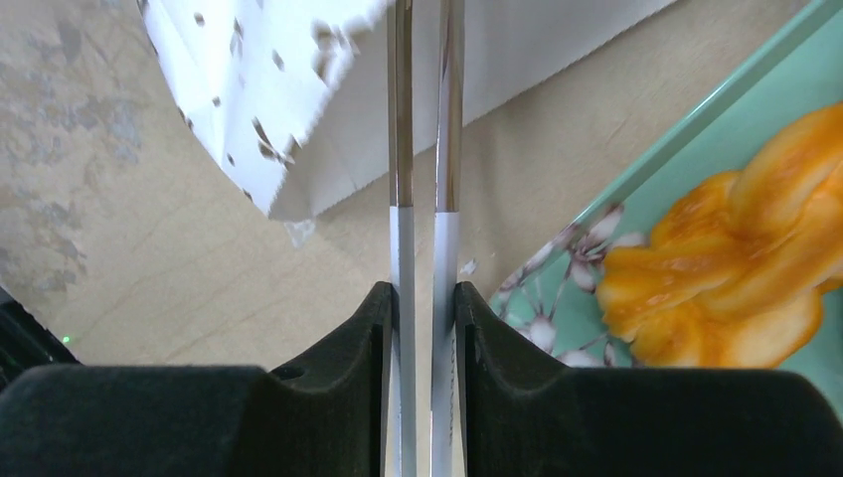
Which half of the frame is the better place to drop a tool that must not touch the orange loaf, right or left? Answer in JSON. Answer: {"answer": "left"}
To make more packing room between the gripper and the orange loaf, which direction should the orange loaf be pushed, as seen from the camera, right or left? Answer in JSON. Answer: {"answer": "right"}
